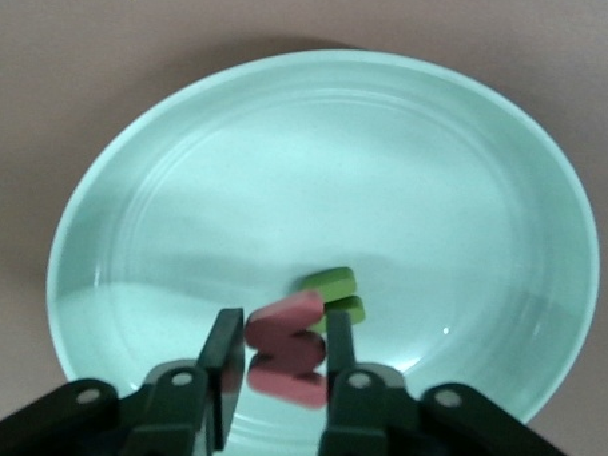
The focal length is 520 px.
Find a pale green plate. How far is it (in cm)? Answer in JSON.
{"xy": [289, 166], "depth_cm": 18.7}
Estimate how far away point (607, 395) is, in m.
0.25
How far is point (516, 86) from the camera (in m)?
0.19
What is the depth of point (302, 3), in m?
0.17
